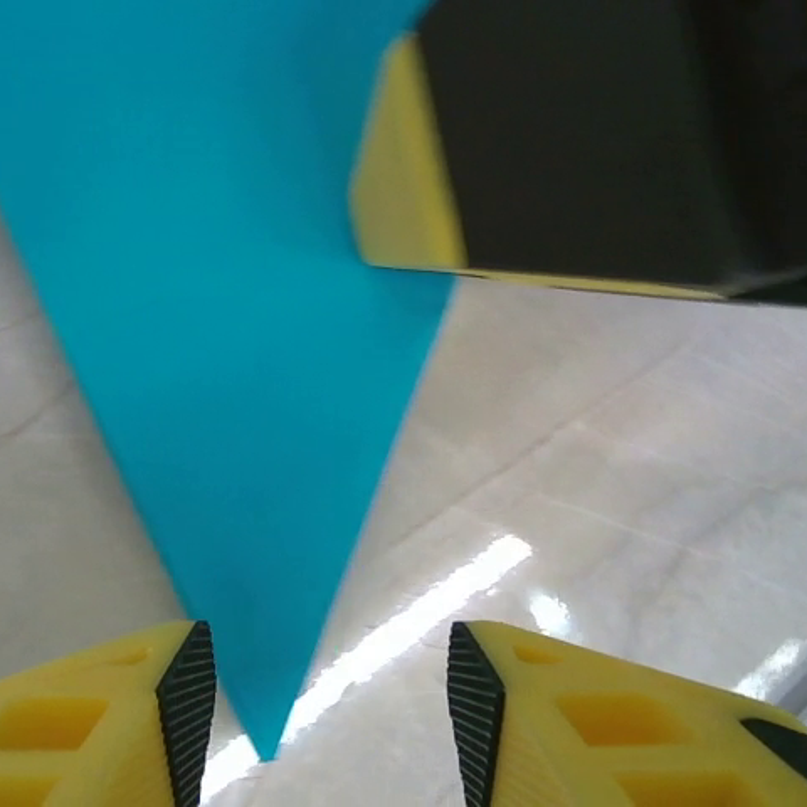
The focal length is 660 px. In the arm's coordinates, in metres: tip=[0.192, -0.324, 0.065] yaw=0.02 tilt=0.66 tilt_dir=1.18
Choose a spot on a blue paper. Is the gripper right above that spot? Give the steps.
Blue paper: pixel (163, 143)
Where the gripper would land: (264, 607)
Offset right in the image ≈ -0.023 m
Offset up in the image ≈ 0.090 m
Image right, in the arm's axes = (cos(yaw), sin(yaw)) = (cos(0.02), sin(0.02)) = (1.000, 0.020)
Image up, in the arm's axes = (-sin(yaw), cos(yaw)) = (-0.020, 1.000)
Move = offset right × image right + offset up × image up = -0.023 × (1.000, 0.020) + 0.090 × (-0.020, 1.000) = (-0.025, 0.090) m
New position = tip + move = (0.192, -0.324) + (-0.025, 0.090) = (0.167, -0.234) m
Length of the move = √((-0.025)² + 0.090²) = 0.093 m
Lined up (within 0.02 m)? 0.093 ≥ 0.02, so no
